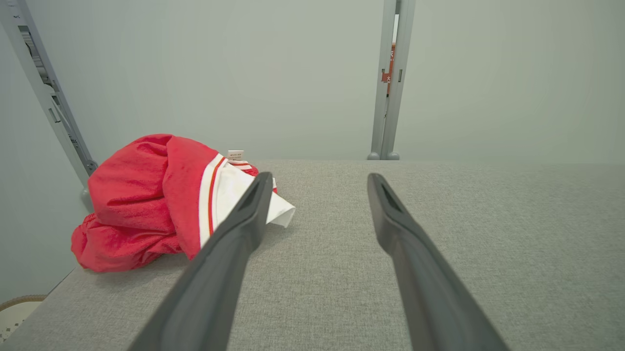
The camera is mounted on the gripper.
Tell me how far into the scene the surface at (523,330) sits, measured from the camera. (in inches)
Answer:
7.2 in.
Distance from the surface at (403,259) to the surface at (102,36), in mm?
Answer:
928 mm.
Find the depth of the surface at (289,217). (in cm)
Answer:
27.9 cm.
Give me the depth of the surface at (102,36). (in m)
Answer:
0.640 m.
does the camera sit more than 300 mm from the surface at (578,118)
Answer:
Yes.
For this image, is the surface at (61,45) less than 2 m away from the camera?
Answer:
Yes.
